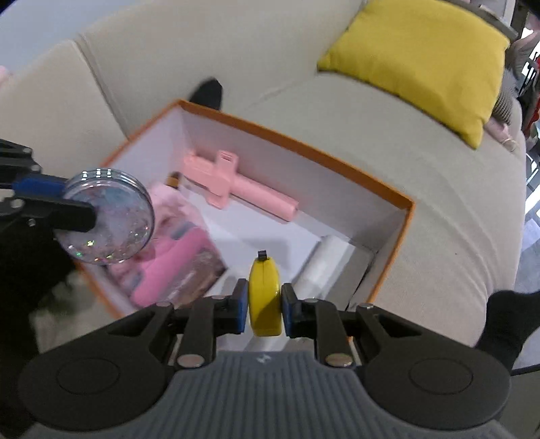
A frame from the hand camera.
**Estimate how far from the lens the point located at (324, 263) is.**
around 25.6 centimeters

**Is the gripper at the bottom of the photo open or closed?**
closed on a yellow object

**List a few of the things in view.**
box, pink hammer-shaped item, clear round object, pillow, sofa

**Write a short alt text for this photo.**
Robot gripper over an open box on a sofa

